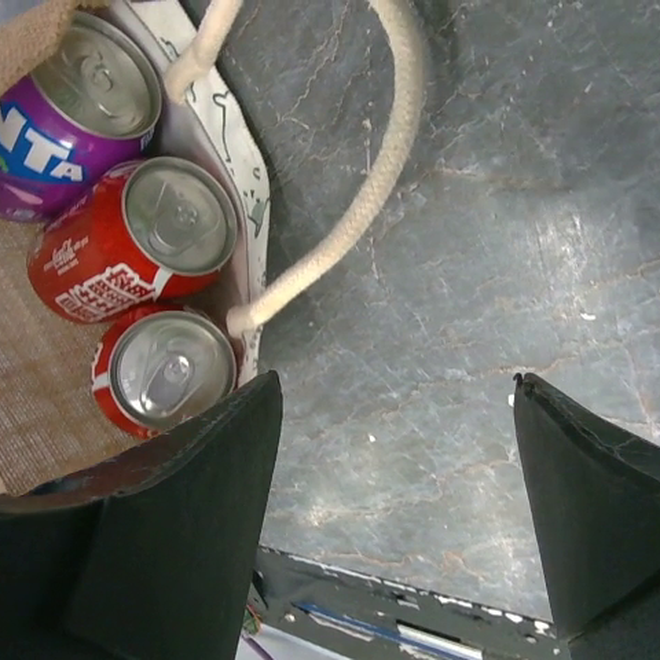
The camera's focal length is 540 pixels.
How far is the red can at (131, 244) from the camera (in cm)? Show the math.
True span ≈ 5.6 cm
Edge pixels: (108, 173), (150, 300)
Span in pixels = √((150 - 108)² + (300 - 173)²) = 134 px
Distance = focal length × true span / span in pixels = 540 × 5.6 / 134 = 22.6 cm
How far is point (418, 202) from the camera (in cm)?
21.2
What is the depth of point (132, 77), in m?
0.238
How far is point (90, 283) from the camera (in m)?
0.243
